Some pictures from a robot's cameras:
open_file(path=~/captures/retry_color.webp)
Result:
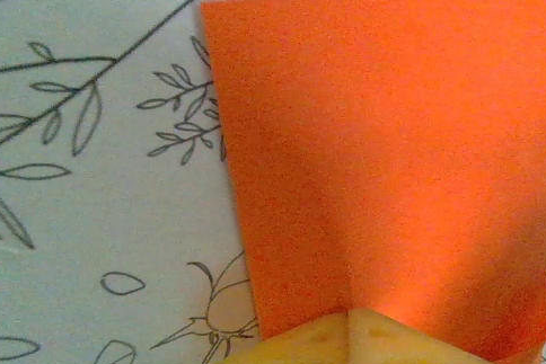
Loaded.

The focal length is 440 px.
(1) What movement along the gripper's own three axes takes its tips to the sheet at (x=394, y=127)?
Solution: 1cm to the right; 4cm up; 1cm forward.
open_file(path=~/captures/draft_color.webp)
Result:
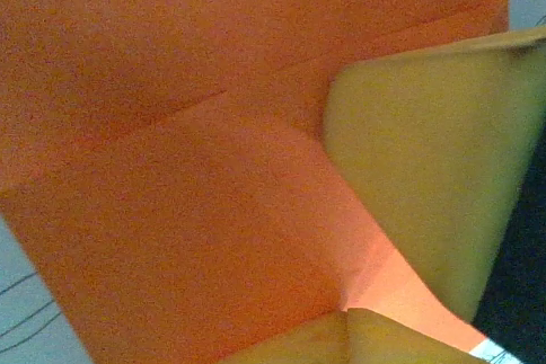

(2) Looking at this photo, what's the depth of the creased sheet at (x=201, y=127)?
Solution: 7cm.
